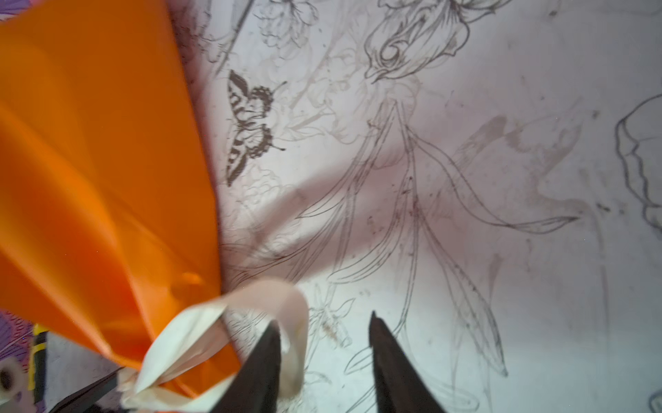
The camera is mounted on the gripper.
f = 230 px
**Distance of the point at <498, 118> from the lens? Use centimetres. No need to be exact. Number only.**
11

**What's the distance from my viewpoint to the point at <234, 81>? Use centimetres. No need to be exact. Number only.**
20

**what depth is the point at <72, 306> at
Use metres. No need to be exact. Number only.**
0.14

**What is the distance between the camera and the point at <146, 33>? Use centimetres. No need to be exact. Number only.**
17

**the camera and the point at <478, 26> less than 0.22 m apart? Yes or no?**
yes

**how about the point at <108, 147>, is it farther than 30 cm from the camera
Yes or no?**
no

